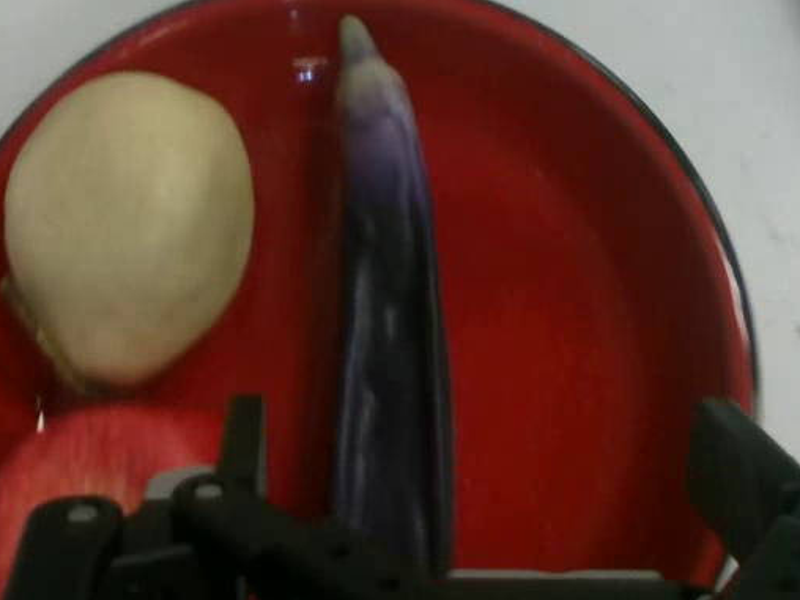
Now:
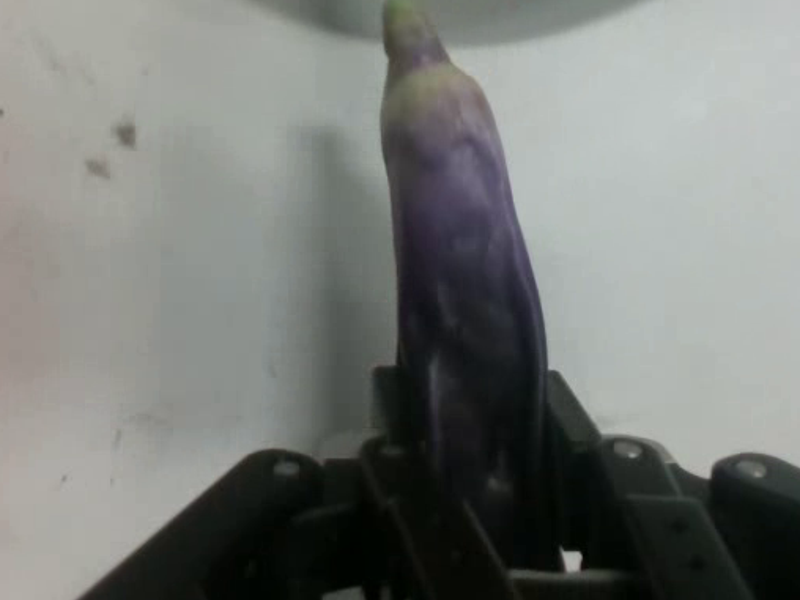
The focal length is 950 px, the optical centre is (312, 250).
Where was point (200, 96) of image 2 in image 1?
out of view
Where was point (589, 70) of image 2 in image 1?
out of view
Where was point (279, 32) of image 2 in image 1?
out of view
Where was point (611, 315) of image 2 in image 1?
out of view
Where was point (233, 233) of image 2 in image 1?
out of view
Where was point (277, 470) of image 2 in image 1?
on the gripper
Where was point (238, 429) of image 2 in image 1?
out of view
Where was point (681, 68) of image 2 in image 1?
out of view
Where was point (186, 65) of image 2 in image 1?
out of view
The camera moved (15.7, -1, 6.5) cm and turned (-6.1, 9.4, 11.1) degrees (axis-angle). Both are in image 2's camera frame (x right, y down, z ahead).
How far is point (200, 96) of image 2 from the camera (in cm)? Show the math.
In image 1: out of view, so can't triangulate
Depth by eye ~ 25.4 cm
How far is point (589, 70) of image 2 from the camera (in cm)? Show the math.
In image 1: out of view, so can't triangulate
Depth by eye ~ 25.6 cm
